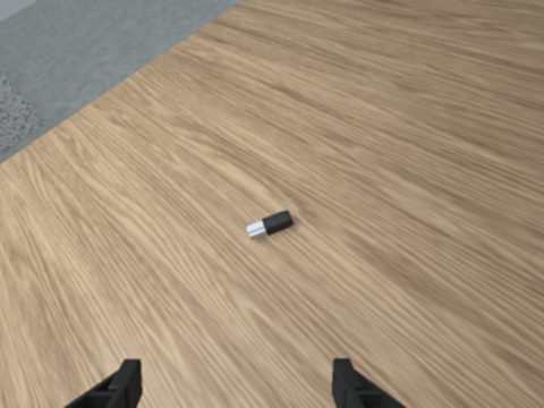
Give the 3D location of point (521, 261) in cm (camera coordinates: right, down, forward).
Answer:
(17.9, 4.1, 27.1)

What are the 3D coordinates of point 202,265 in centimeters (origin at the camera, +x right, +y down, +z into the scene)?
(-6.3, 5.6, 32.6)

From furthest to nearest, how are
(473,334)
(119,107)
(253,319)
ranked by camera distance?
(119,107) > (253,319) > (473,334)

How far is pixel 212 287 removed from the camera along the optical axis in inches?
12.23

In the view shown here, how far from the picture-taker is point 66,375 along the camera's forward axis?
11.42 inches

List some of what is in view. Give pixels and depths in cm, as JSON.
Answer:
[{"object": "plug", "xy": [271, 224], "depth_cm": 32.1}]

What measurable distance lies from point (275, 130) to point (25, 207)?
317mm

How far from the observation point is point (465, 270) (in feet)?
0.903

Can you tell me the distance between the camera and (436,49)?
1.429 ft

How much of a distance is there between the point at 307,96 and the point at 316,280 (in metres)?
0.236

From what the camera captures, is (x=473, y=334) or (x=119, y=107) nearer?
(x=473, y=334)

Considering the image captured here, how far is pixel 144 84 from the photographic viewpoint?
1.772ft

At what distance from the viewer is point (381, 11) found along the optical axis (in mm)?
511

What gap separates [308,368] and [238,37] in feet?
1.590

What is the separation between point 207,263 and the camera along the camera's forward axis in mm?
326

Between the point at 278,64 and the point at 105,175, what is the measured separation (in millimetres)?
266

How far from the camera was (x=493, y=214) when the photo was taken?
297mm
